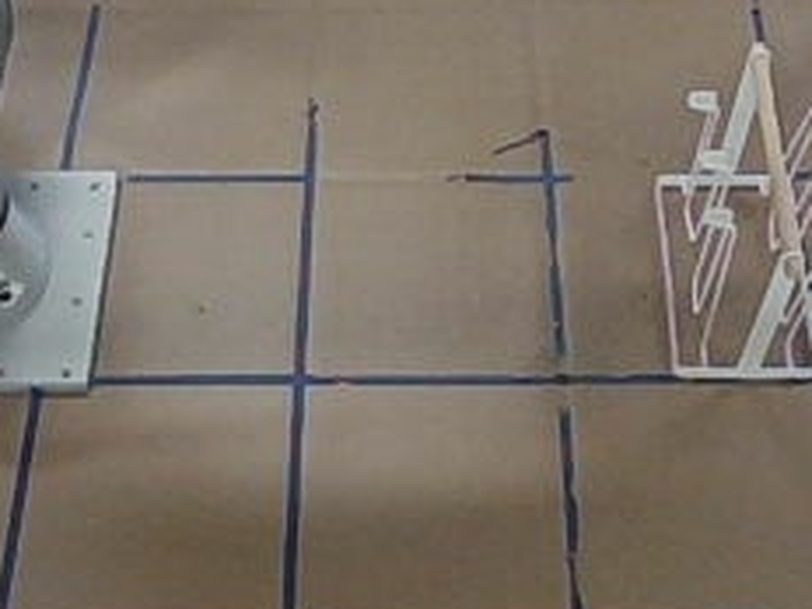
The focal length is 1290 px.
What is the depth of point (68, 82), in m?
1.371
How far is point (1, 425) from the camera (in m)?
1.161
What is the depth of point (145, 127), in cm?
133.4
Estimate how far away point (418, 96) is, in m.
1.353
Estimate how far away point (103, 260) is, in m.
1.238
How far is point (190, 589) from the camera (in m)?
1.083
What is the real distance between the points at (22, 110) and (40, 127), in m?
0.031
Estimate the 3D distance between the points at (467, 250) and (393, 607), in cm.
37.9
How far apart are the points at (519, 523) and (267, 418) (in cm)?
24.5
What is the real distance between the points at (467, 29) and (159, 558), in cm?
68.3
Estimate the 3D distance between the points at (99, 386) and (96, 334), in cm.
5.4
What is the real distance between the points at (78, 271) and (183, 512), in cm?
27.4
